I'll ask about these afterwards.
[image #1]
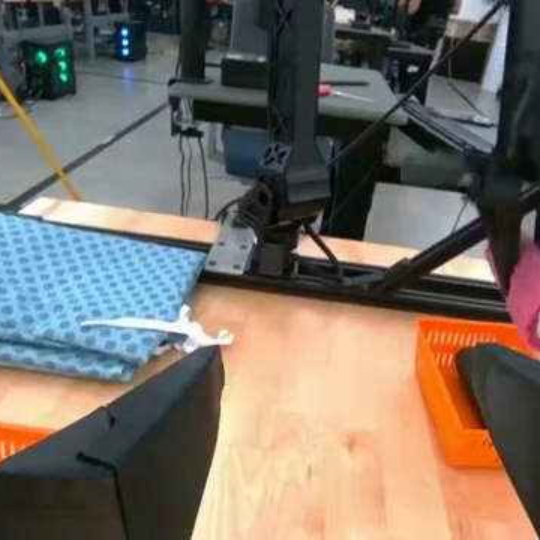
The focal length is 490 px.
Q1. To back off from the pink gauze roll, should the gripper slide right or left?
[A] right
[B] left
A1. B

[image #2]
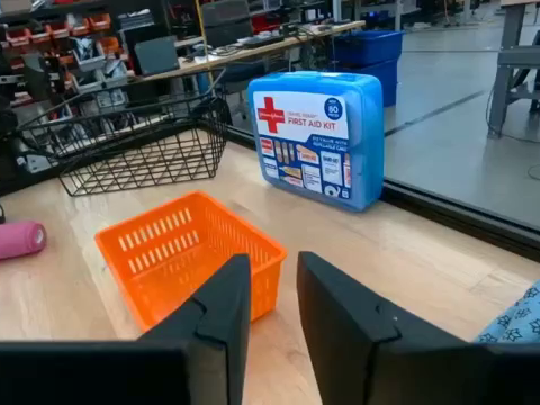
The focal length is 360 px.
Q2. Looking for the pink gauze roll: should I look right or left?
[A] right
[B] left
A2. B

